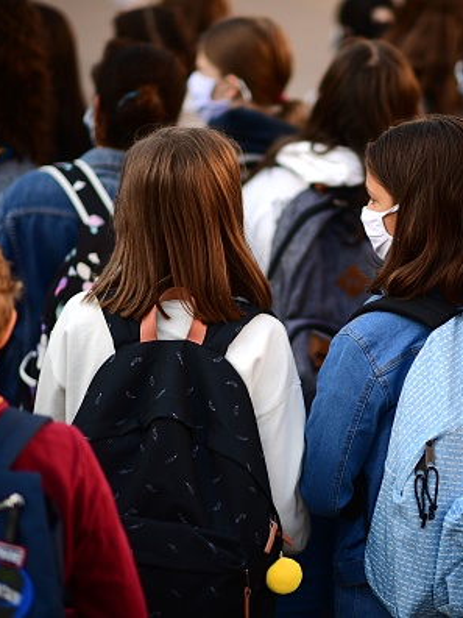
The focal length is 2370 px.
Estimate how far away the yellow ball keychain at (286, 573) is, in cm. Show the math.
Edges: (284, 556), (284, 595)
Physical size ~ 8.6 cm
Apparent size = 595 - 556 = 39 px
Depth = focal length * physical size / apparent size = 2370 * 8.6 / 39 = 522.6 cm
